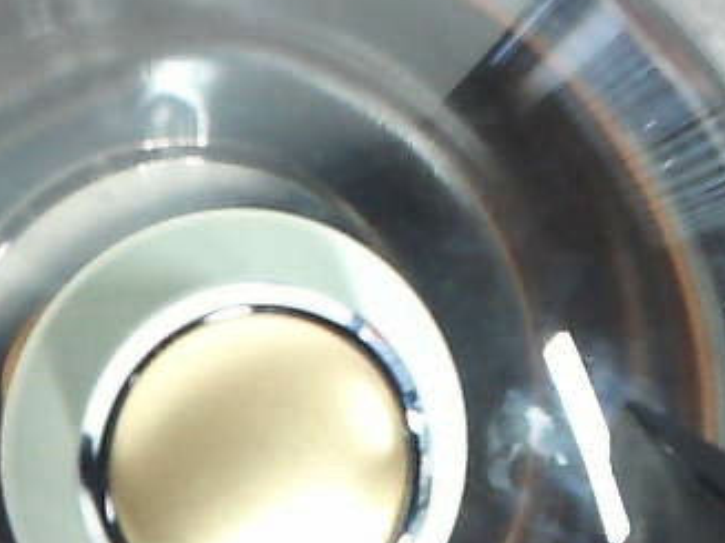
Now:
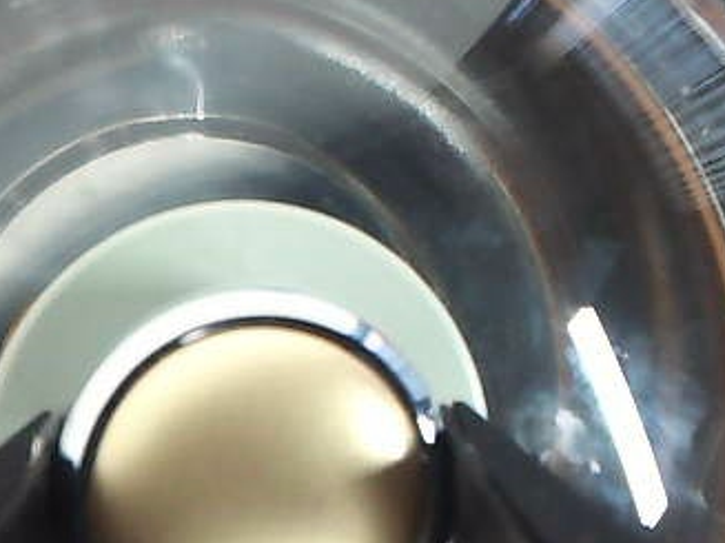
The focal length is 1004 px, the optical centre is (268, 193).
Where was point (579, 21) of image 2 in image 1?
[559, 64]
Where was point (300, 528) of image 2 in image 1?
[292, 484]
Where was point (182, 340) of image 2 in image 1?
[192, 317]
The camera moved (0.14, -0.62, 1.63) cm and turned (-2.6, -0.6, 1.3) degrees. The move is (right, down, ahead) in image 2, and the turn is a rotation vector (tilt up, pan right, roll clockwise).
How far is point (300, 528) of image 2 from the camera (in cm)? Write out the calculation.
In image 1: (292, 484)
Lens distortion: small
With the camera's turn undone = (292, 484) rotated by (2.6, 0.6, -1.3) degrees = (308, 435)
Disparity in y = 435 − 528 = -93 px
Pixels from centre = 435 − 193 = 242 px
Depth = (focal length × move down − pixels from centre × move ahead) / disparity = (1004 × (-0.62) − 242 × 1.63) / (-93) = (-622.48 − 394.46) / (-93) = -1016.94 / (-93) = 10.9 cm
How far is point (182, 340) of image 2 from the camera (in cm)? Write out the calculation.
In image 1: (192, 317)
Lens distortion: small
With the camera's turn undone = (192, 317) rotated by (2.6, 0.6, -1.3) degrees = (205, 272)
Disparity in y = 272 − 340 = -68 px
Pixels from centre = 272 − 193 = 79 px
Depth = (focal length × move down − pixels from centre × move ahead) / disparity = (1004 × (-0.62) − 79 × 1.63) / (-68) = (-622.48 − 128.77) / (-68) = -751.25 / (-68) = 11.0 cm
